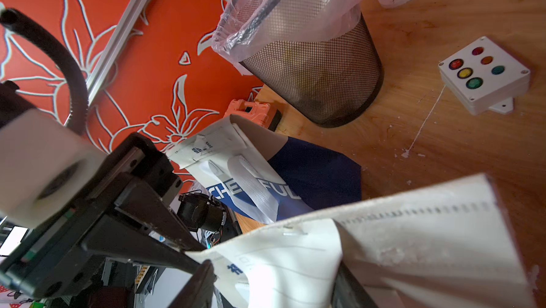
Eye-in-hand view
Along the approach vector, what's the offset from the TCP to the button box at (483, 74)? Measure in cm.
Answer: 21.8 centimetres.
Report the horizontal and vertical correction that brings the gripper in line with the button box at (483, 74). Measure in cm.
Answer: Right 27.2 centimetres / up 5.3 centimetres.
